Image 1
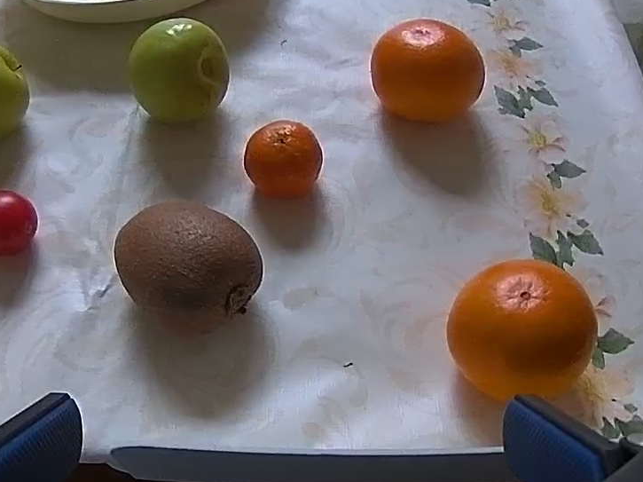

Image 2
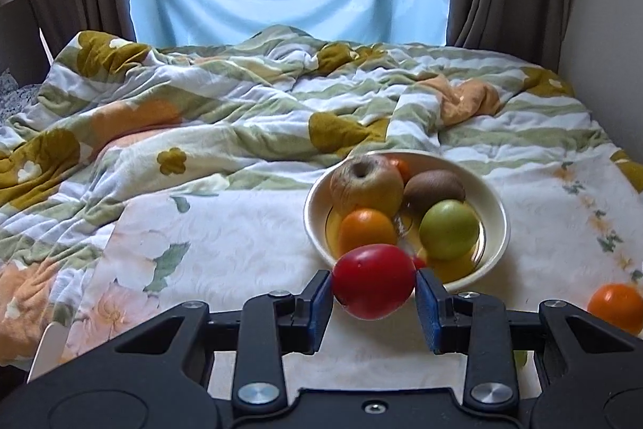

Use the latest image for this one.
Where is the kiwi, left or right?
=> right
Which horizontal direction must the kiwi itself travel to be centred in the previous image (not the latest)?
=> right
